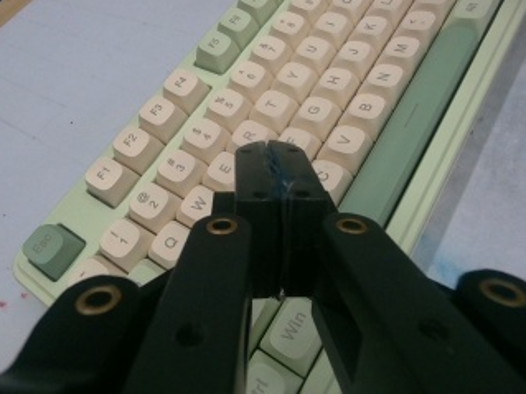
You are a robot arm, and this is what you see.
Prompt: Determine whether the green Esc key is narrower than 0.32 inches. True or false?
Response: False

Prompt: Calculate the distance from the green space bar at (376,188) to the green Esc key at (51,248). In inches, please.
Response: ~5.1 inches

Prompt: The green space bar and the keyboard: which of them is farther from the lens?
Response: The keyboard

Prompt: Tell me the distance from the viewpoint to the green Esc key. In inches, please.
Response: ~5.6 inches

